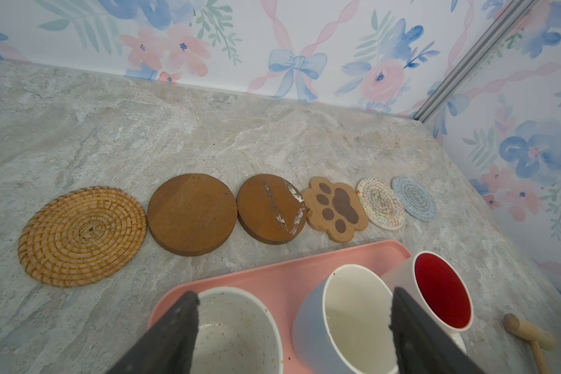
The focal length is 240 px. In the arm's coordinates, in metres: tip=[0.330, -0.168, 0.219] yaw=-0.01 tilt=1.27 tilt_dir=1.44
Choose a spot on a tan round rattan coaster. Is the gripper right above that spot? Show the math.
Tan round rattan coaster: at (83, 236)
Where the gripper would land: (217, 367)
Error right in the image ≈ -0.159 m
Error up in the image ≈ 0.096 m
Image right, in the arm's axes = (cos(yaw), sin(yaw)) = (cos(-0.01), sin(-0.01)) = (1.000, -0.010)
Image up, in the arm's axes = (-sin(yaw), cos(yaw)) = (0.010, 1.000)
Move = error right × image right + error up × image up = -0.159 × (1.000, -0.010) + 0.096 × (0.010, 1.000) = (-0.158, 0.098) m
Goal = tip + move = (0.330, -0.168) + (-0.158, 0.098) = (0.172, -0.070) m
Length of the move = √((-0.158)² + 0.098²) = 0.186 m
Lined up (within 0.02 m)? 0.186 ≥ 0.02, so no
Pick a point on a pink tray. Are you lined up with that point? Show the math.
Pink tray: at (280, 283)
Where the gripper would land: (217, 367)
Error right in the image ≈ 0.060 m
Error up in the image ≈ 0.078 m
Image right, in the arm's axes = (cos(yaw), sin(yaw)) = (cos(-0.01), sin(-0.01)) = (1.000, -0.010)
Image up, in the arm's axes = (-sin(yaw), cos(yaw)) = (0.010, 1.000)
Move = error right × image right + error up × image up = 0.060 × (1.000, -0.010) + 0.078 × (0.010, 1.000) = (0.061, 0.077) m
Goal = tip + move = (0.330, -0.168) + (0.061, 0.077) = (0.391, -0.091) m
Length of the move = √(0.061² + 0.077²) = 0.098 m
Lined up (within 0.02 m)? 0.098 ≥ 0.02, so no
